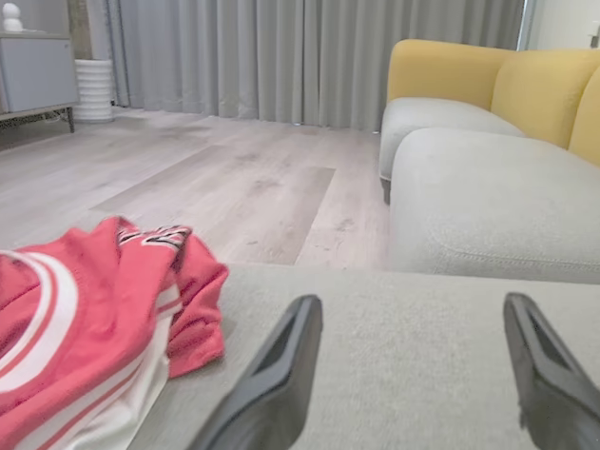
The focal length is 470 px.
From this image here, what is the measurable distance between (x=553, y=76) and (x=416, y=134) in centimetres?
72.1

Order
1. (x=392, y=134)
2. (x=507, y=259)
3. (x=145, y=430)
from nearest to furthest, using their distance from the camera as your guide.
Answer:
(x=145, y=430) < (x=507, y=259) < (x=392, y=134)

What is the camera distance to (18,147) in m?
2.504

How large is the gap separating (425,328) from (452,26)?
354.5 centimetres

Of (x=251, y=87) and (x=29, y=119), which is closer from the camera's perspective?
(x=29, y=119)

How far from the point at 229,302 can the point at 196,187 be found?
5.484ft

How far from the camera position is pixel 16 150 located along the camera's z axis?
2463 millimetres

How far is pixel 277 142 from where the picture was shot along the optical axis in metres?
2.971

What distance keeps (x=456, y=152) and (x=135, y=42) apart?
3.245m

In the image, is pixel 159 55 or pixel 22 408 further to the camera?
pixel 159 55

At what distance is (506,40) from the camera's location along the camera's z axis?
3.321 metres

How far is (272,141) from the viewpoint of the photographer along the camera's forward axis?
302.2 cm

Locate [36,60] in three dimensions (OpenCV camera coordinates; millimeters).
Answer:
(-1209, -764, 2557)

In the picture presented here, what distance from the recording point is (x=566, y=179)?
86.3cm

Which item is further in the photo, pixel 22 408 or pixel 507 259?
pixel 507 259

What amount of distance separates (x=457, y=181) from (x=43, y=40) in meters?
2.407

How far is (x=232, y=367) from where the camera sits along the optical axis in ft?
0.974

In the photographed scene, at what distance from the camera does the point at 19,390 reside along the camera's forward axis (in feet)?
0.805

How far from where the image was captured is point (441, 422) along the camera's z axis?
0.237 metres

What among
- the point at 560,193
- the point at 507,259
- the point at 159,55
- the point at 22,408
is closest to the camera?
the point at 22,408

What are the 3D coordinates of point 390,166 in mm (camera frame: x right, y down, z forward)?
(355, -230, 1835)

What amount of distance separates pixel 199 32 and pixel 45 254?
3.646m

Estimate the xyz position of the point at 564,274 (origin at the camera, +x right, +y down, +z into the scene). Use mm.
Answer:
(356, 64, 572)
